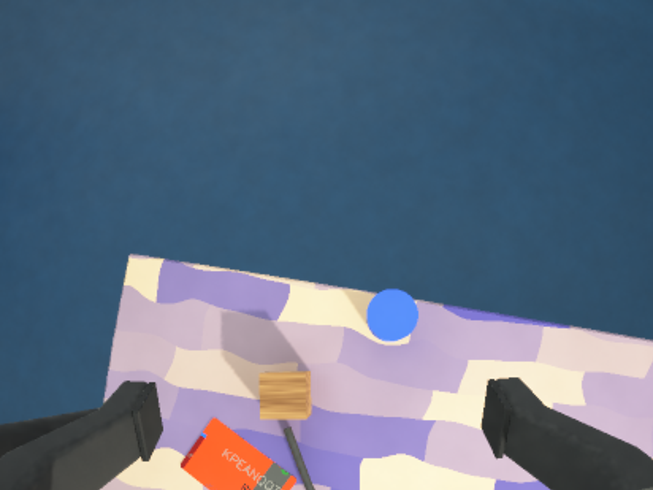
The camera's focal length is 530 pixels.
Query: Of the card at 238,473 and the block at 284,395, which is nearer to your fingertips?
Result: the block
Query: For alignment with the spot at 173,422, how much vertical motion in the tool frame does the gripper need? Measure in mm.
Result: down 160 mm
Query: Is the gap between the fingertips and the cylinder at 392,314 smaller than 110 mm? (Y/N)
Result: N
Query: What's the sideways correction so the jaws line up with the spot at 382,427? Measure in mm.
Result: right 50 mm
